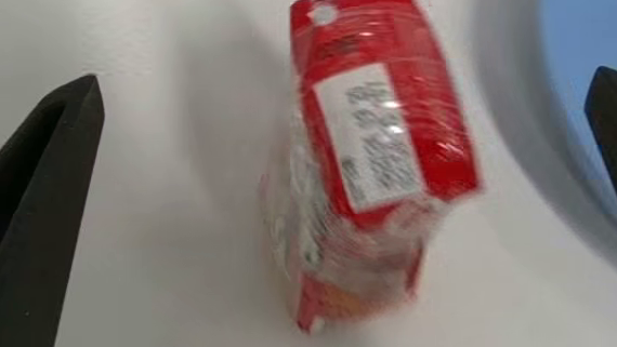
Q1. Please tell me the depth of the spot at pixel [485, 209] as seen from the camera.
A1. The spot at pixel [485, 209] sits about 221 millimetres away.

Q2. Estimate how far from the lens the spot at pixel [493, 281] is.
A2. Its depth is about 211 millimetres.

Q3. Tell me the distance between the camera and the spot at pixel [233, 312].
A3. Around 199 millimetres.

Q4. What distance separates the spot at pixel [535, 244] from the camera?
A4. About 217 millimetres.

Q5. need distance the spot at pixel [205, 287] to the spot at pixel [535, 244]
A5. My estimate is 101 millimetres.

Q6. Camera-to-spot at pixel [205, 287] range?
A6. It's about 201 millimetres away.

